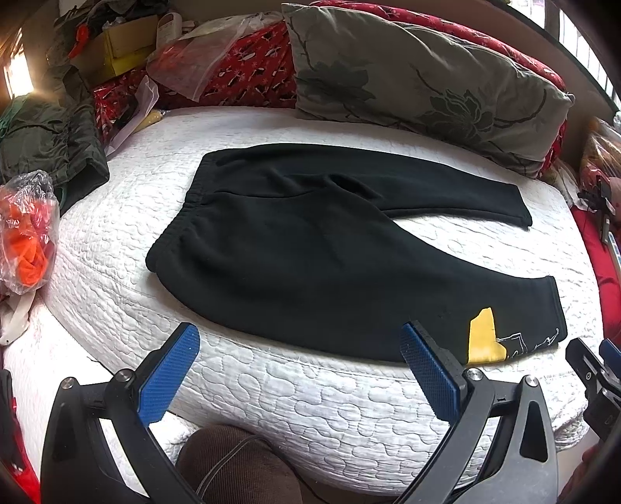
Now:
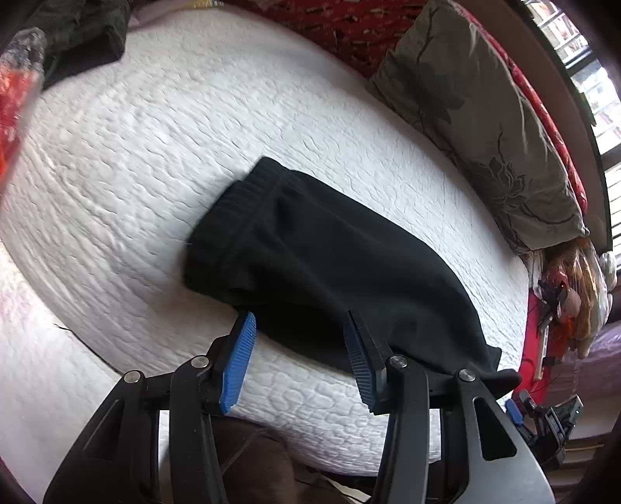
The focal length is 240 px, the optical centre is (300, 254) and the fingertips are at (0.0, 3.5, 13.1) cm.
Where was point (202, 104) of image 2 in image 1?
[157, 186]
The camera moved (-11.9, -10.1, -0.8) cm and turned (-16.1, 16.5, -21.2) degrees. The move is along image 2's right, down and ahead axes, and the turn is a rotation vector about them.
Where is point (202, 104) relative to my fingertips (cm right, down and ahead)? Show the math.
Match in image 1: (157, 186)
Lens distortion: too large to triangulate
Depth ≈ 20.4 cm
Right of the camera ≈ -10.4 cm
Down from the camera ≈ -16.1 cm
Offset = (right, down, depth) - fingertips = (-10.4, -16.1, 20.4) - (0.0, 3.5, 13.1) = (-10.4, -19.6, 7.3) cm
Between the fingers? no
